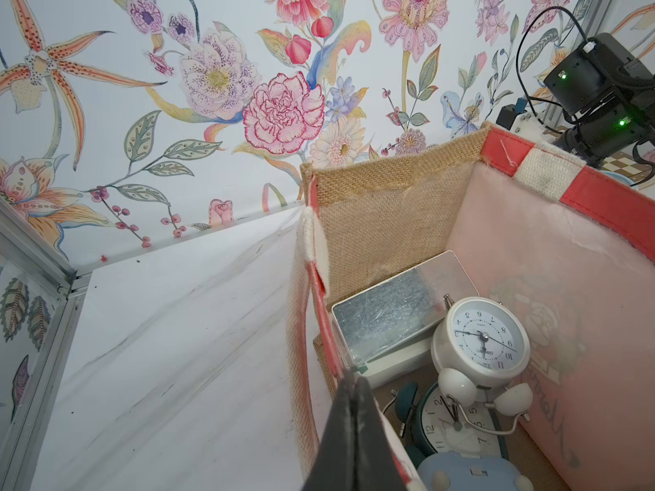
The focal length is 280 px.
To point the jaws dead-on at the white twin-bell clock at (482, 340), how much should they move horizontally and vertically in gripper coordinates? 0.108 metres right, 0.089 metres down
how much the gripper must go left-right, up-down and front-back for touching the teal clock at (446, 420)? 0.077 metres right, 0.147 metres down, 0.081 metres forward
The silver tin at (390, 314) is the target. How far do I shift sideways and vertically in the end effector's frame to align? 0.036 metres right, 0.104 metres down
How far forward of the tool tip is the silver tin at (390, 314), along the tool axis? 0.157 metres
